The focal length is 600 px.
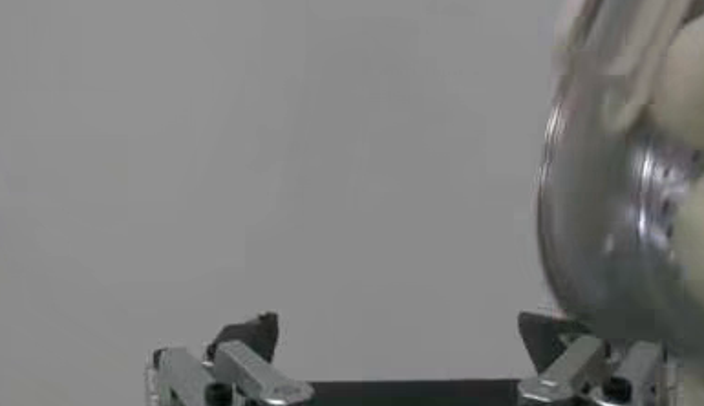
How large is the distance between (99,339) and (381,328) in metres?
0.29

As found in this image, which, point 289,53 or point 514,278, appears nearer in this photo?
point 289,53

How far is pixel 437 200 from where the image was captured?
58.8cm

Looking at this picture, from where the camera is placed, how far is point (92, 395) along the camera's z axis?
0.63 meters

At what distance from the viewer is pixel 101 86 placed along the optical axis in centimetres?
55.8

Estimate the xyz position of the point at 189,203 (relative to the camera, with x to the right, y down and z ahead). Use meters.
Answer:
(-0.157, 0.000, 0.586)

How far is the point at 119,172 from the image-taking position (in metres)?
0.58

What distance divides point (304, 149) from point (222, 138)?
7.8 centimetres

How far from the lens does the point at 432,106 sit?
1.859 ft

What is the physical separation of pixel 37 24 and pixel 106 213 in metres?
0.18

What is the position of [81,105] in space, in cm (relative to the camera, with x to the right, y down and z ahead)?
(-25.2, -9.1, 56.2)

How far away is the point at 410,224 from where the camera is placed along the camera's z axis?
1.946 ft

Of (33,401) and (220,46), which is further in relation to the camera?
(33,401)

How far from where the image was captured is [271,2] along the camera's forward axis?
0.54 meters

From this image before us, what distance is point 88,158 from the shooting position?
574 mm

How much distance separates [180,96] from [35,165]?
155 millimetres

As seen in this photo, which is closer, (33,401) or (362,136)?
(362,136)

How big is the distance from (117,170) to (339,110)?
8.62 inches

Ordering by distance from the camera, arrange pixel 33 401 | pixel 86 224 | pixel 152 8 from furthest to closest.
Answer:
pixel 33 401
pixel 86 224
pixel 152 8

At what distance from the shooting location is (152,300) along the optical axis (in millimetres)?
609

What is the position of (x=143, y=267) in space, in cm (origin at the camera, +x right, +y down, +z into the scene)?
(-20.6, 6.4, 60.1)

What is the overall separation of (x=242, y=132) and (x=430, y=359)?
29.9 cm

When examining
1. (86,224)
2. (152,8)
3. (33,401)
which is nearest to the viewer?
(152,8)
